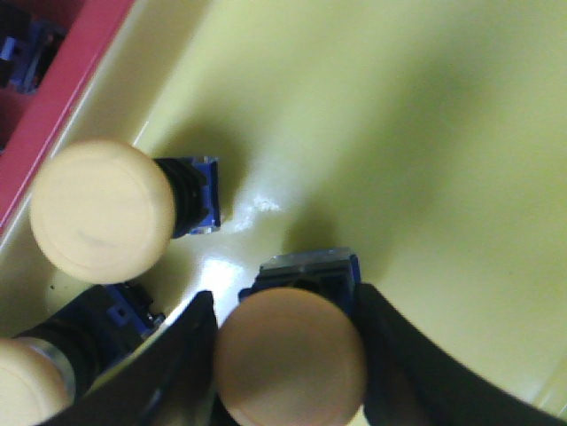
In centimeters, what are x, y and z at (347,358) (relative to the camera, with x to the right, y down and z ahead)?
(1.4, 3.3, 9.4)

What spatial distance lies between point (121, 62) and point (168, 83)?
0.083 feet

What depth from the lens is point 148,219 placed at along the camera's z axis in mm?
113

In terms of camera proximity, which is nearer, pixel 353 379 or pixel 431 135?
pixel 353 379

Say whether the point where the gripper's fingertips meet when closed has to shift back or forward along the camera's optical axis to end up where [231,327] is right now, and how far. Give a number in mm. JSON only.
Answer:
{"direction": "back", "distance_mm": 19}

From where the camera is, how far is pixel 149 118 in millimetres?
188

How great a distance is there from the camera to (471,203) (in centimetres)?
18.1

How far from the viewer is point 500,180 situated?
179mm

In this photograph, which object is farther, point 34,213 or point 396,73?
point 396,73

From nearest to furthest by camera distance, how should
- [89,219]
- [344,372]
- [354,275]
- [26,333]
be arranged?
[344,372] → [89,219] → [26,333] → [354,275]

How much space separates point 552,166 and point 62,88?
19.0 cm

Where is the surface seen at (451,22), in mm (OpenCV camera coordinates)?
(68, -72, 176)

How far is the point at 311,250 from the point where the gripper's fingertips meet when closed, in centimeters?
7.2

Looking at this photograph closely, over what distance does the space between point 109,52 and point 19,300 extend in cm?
11.2

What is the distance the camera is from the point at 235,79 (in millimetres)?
185

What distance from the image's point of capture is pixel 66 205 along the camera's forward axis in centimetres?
11.5

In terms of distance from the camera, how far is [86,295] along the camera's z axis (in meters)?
0.162

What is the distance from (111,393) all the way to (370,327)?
52 mm

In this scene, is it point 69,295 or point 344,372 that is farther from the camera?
point 69,295

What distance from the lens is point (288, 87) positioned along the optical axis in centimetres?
18.3

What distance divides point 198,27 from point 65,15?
0.057 metres

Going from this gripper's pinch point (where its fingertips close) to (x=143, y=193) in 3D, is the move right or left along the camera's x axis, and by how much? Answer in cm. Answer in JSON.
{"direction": "left", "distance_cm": 3.9}

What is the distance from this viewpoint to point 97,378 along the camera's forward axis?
0.495 feet

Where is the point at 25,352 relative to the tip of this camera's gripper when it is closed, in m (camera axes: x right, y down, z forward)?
(-0.073, 0.009, 0.005)

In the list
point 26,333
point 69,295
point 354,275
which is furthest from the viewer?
point 69,295

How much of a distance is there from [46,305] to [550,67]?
0.777ft

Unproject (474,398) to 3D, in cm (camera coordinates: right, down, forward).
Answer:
(2.9, 2.9, 6.6)
